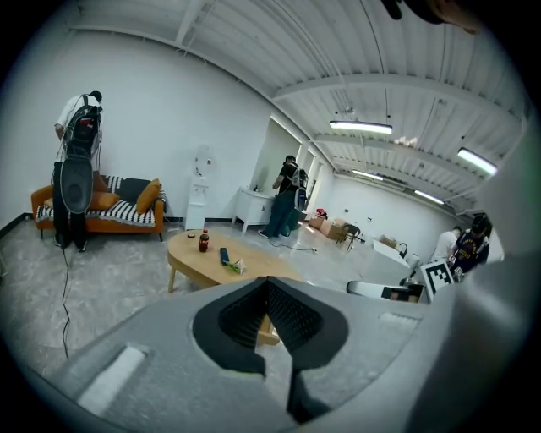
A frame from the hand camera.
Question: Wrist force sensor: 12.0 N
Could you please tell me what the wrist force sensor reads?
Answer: The wrist force sensor reads 12.0 N.

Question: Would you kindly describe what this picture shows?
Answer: A wide-angle view past a gripper's dark jaws shows a bright room with an orange sofa, a wooden table holding a few items, and people wearing backpack-like gear.

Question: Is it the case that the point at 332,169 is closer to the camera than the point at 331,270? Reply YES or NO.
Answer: NO.

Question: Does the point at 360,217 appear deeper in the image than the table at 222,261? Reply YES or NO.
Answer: YES.

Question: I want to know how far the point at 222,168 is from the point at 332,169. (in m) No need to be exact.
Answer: My estimate is 5.1m.

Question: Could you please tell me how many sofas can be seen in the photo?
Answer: There is one sofa.

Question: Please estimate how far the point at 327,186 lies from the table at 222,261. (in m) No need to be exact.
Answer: Close to 5.8m.

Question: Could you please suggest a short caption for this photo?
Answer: Gripper's view of a shared workspace

